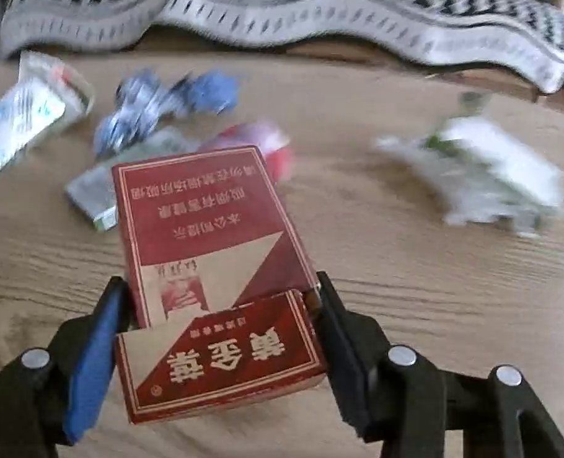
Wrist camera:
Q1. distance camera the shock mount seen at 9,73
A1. This image doesn't seem to have a shock mount in it.

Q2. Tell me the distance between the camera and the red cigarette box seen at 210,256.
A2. Around 11.0 centimetres.

